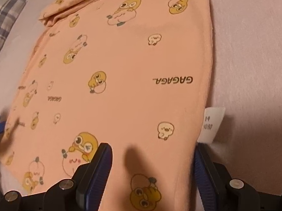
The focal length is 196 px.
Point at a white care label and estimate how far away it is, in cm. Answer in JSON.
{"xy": [213, 124], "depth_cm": 10.8}
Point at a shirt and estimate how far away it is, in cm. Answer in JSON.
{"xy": [123, 58], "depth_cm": 16.8}
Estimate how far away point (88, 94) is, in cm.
17.3
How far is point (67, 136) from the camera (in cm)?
16.6
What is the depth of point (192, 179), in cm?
10.3
